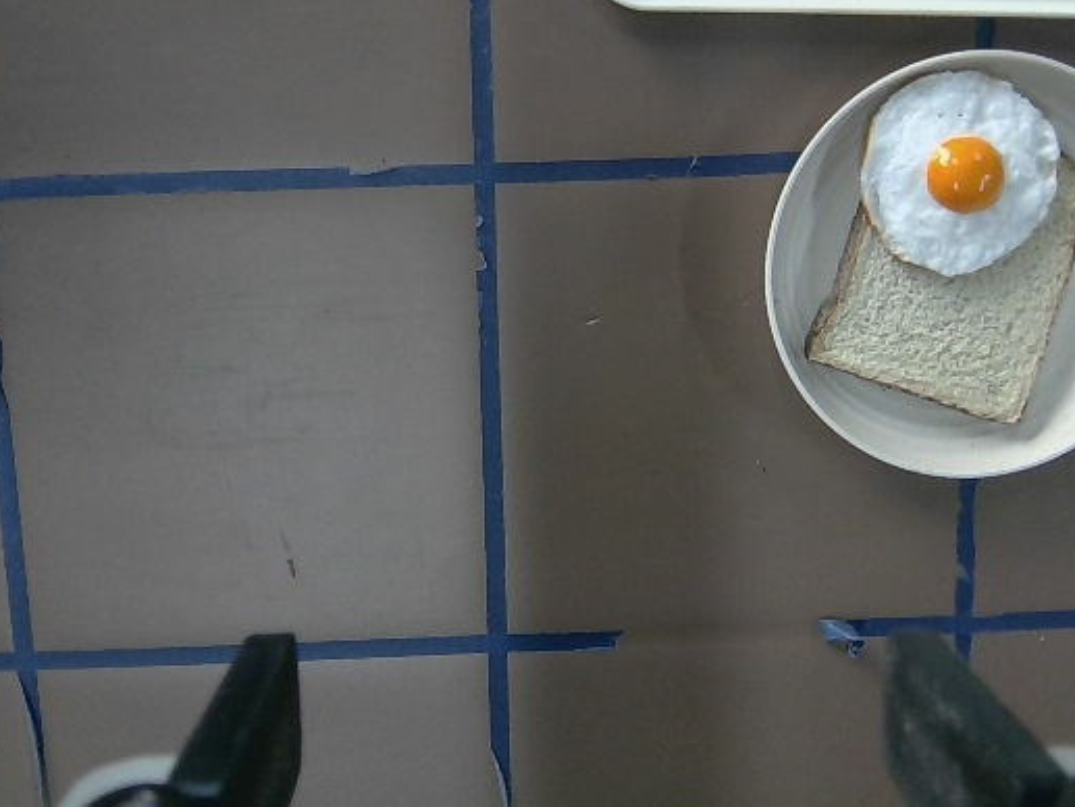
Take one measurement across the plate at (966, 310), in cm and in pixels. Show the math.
Physical size ≈ 19.7 cm
Opposite edges: (966, 53), (966, 475)
Size in pixels = 475 - 53 = 422 px
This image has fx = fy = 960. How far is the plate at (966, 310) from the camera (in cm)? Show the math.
Depth = focal length × physical size / size in pixels = 960 × 19.7 / 422 = 44.8 cm
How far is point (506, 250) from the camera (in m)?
0.469
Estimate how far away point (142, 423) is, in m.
0.477
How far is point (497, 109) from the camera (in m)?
0.460
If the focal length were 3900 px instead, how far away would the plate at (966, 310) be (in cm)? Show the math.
Depth = focal length × physical size / size in pixels = 3900 × 19.7 / 422 = 182.1 cm
